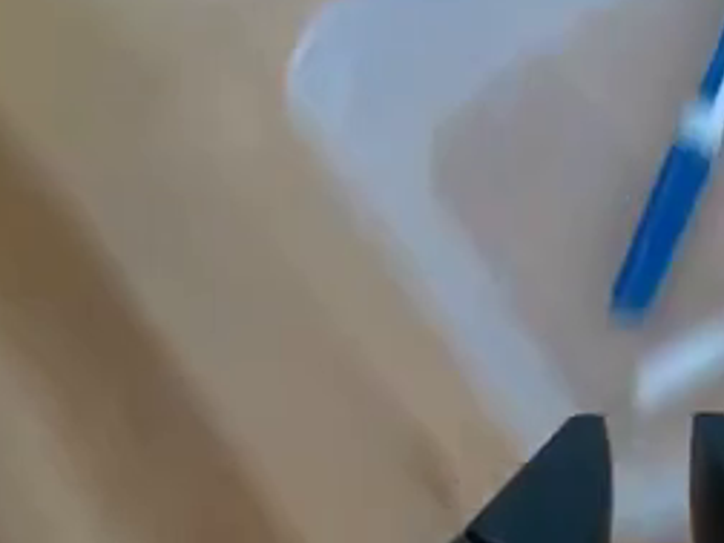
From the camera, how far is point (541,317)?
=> approximately 23.8 cm
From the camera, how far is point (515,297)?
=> approximately 24.1 cm
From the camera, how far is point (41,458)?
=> approximately 28.1 cm
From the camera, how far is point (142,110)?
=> approximately 28.8 cm
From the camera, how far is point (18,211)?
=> approximately 29.6 cm
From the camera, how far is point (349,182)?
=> approximately 26.3 cm
